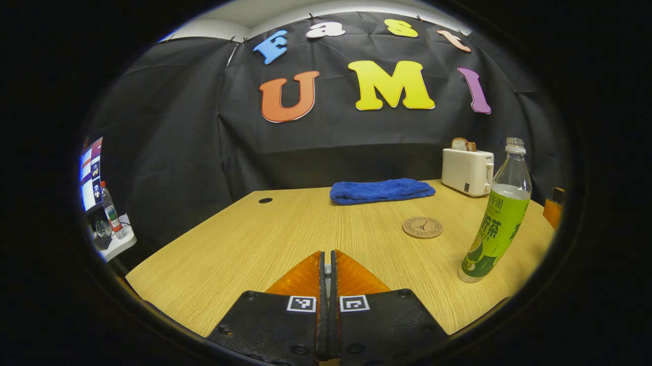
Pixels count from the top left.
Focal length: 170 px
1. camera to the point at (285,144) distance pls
about 0.626 m
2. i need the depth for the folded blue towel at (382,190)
about 0.450 m
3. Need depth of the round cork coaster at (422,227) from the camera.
about 0.249 m
